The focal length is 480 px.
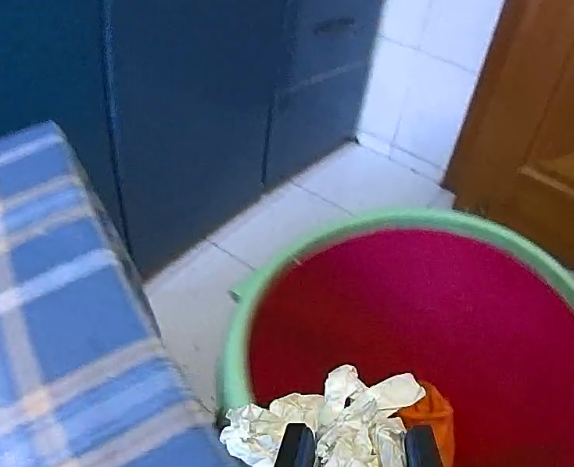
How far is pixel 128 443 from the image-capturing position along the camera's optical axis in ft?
0.565

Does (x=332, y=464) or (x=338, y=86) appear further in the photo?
(x=338, y=86)

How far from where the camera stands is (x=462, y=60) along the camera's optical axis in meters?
1.085

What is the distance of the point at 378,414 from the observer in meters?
0.119

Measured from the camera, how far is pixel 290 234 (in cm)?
108.9

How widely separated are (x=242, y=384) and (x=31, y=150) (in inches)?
9.90

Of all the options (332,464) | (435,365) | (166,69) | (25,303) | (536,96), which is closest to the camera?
(332,464)

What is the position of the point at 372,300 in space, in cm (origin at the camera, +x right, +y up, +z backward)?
(6.3, -5.0, -35.2)

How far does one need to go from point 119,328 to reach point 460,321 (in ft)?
0.844

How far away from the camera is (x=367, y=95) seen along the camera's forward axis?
1.298 meters

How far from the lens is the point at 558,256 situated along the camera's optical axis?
1.057 m

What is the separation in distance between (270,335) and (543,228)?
99.2cm

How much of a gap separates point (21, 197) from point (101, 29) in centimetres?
39.8

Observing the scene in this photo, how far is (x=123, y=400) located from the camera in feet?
0.612

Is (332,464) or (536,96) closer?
(332,464)

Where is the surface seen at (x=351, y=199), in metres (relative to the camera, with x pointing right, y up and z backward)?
(0.160, 0.088, -1.208)

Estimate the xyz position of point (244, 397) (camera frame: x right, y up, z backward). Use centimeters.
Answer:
(-2.0, -7.0, -20.1)

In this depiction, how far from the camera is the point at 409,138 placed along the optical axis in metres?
1.297

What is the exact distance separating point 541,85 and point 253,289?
894 millimetres

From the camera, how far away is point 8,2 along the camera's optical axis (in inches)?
17.62

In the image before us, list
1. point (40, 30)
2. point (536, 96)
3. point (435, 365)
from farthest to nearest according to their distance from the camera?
point (536, 96), point (40, 30), point (435, 365)

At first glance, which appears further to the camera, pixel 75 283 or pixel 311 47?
pixel 311 47

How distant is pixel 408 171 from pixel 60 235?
1173 mm
